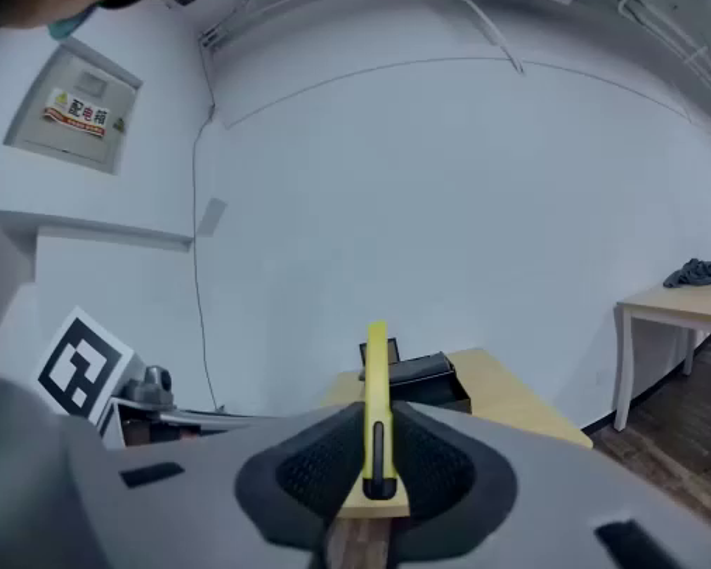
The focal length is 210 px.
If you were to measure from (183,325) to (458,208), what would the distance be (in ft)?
4.228

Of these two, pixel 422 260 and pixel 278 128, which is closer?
pixel 422 260

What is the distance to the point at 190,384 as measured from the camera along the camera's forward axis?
76.0 centimetres

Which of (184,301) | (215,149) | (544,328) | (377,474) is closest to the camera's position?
(377,474)

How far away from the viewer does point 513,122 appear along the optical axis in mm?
710

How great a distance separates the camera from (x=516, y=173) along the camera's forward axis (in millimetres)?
717

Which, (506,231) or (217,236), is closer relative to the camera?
(506,231)

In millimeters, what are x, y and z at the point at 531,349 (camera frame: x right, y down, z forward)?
(745, 267, 699)

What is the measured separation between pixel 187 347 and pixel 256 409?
44.8 centimetres

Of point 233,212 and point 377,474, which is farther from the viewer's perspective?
point 233,212

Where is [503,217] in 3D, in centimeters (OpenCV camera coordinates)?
(59.6, -28.8, 73.3)

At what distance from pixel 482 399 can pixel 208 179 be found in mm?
1498

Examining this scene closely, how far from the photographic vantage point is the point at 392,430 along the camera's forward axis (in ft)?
0.313

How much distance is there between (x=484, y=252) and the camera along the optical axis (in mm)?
750

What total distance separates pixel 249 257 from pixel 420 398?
0.908 meters

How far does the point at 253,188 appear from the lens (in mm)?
955

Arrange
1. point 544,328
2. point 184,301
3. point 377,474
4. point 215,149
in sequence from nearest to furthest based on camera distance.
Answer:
point 377,474, point 544,328, point 184,301, point 215,149

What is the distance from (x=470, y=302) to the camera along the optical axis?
0.760 m

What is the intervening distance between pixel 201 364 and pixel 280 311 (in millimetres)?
473

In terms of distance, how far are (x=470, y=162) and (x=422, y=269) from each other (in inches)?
20.12

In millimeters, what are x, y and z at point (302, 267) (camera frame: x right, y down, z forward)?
(-224, -72, 896)

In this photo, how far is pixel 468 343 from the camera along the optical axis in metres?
0.758

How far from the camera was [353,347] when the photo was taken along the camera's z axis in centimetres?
84.9
